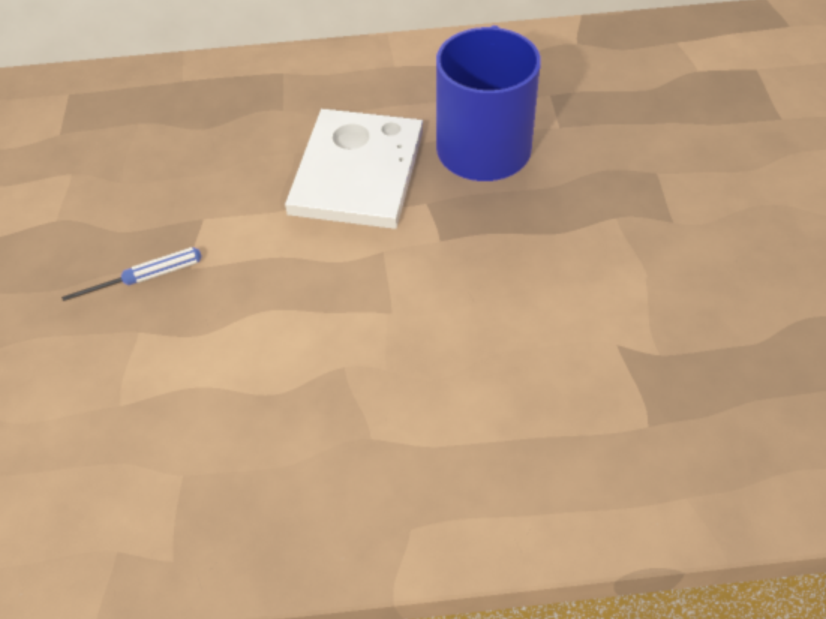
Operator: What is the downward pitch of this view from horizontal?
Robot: 53°.
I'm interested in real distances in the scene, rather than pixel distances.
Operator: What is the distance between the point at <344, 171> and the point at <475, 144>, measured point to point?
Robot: 11 centimetres.
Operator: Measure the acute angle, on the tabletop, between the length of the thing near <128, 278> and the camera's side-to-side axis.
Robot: 24°.
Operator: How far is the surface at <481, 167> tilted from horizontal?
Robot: 90°.
